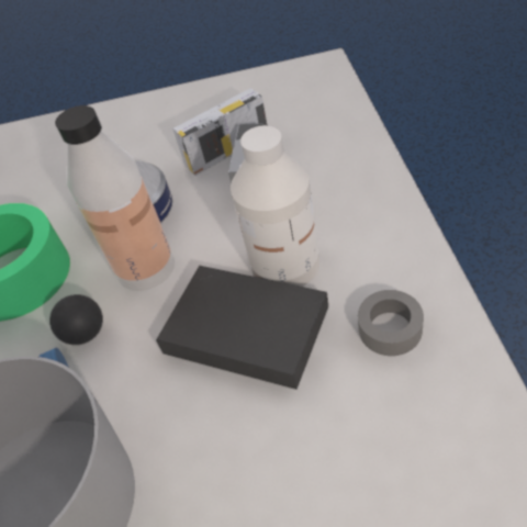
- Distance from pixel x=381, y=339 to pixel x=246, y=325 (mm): 106 mm
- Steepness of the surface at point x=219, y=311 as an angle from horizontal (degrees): 0 deg
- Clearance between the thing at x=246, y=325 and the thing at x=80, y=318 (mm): 56 mm
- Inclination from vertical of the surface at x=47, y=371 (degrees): 3 deg
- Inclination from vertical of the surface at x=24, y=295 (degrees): 0 deg
